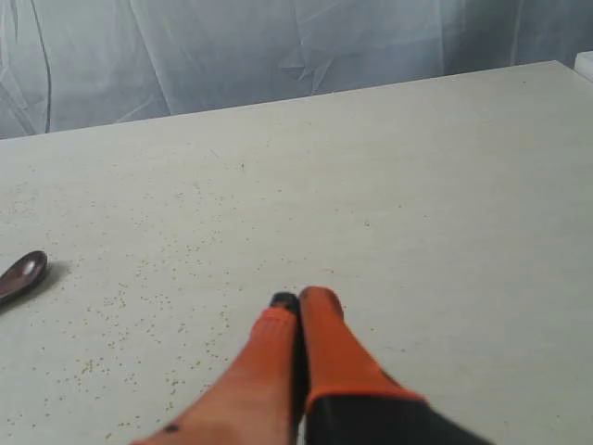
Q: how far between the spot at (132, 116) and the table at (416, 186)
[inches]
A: Around 21.8 inches, point to point.
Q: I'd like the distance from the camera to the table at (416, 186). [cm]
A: Somewhere near 44.8 centimeters.
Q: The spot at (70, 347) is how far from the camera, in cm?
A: Close to 34.5 centimeters.
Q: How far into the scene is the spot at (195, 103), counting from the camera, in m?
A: 0.787 meters from the camera.
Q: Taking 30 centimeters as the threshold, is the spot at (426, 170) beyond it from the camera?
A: Yes.
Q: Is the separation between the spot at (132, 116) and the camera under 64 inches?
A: Yes.
